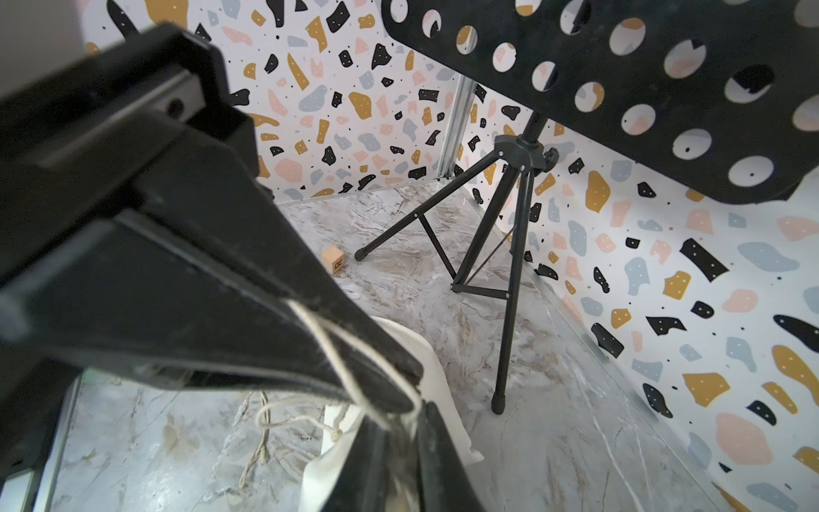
**Based on this wrist cam shot, is the wooden cube seen at (334, 254) left of where the TCP is now? (Y/N)**
Y

**Compute the distance along the gripper's forward axis from the finger tips to the wooden cube seen at (334, 254). Don't use digits.**
three hundred eighty-four millimetres

